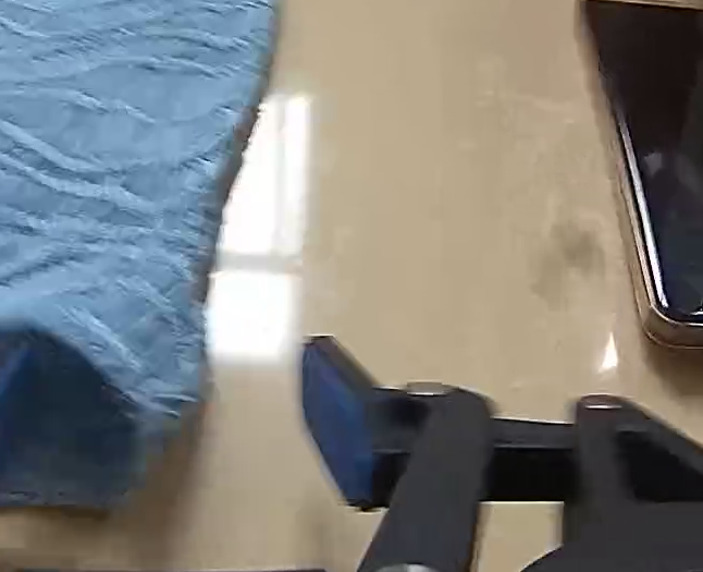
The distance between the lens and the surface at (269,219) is 22.8cm.
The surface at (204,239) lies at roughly 21.1cm from the camera.
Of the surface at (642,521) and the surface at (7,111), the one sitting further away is the surface at (7,111).
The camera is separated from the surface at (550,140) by 25.9cm.
